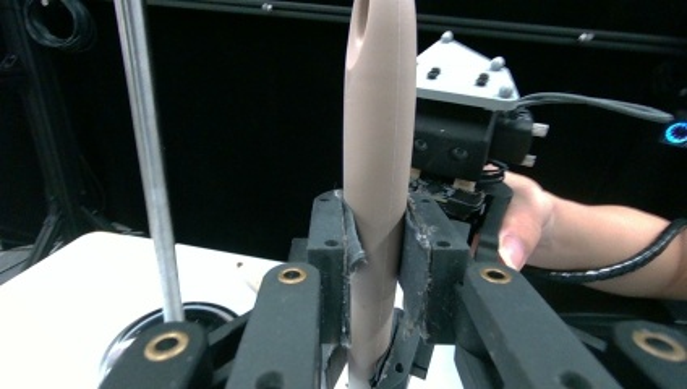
Is the spot at column 366, row 65 less than 1.9 inches from the camera? (yes/no)

no

camera to the spot at column 307, row 127 distance pls

41.1 inches

I'd like the distance from the camera to the spot at column 240, row 294.

18.3 inches

